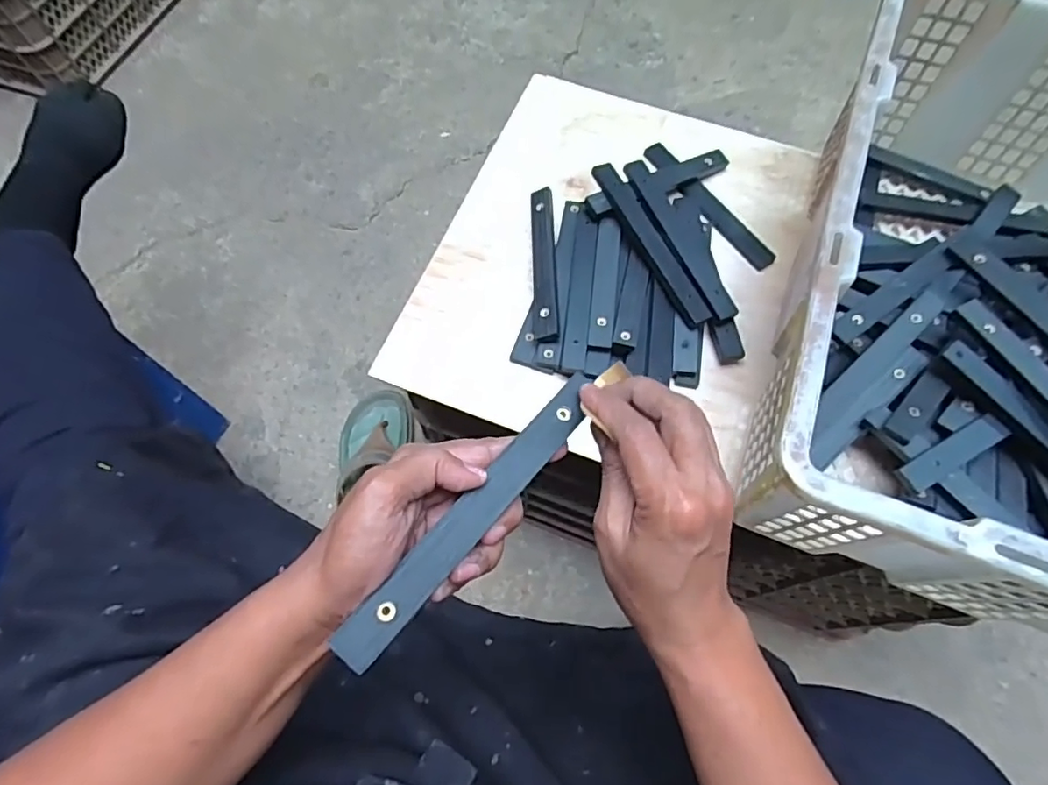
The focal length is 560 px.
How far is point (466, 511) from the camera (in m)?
0.267
